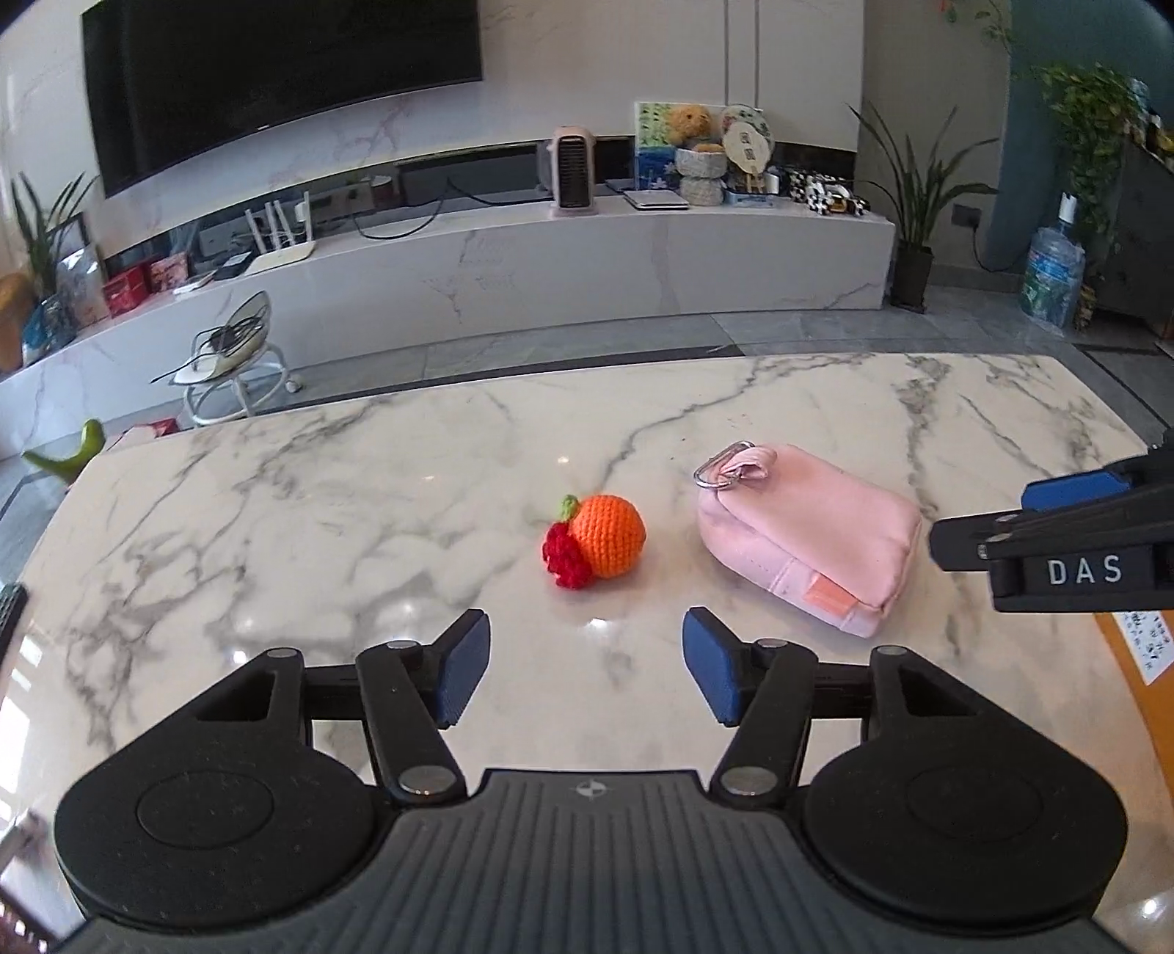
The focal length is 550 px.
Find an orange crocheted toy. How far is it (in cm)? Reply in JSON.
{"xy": [596, 538], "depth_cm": 27.3}
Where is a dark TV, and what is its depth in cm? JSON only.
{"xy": [210, 97], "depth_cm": 91.7}
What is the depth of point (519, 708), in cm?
23.9
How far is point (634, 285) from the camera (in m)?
1.41
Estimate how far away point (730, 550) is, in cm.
27.2
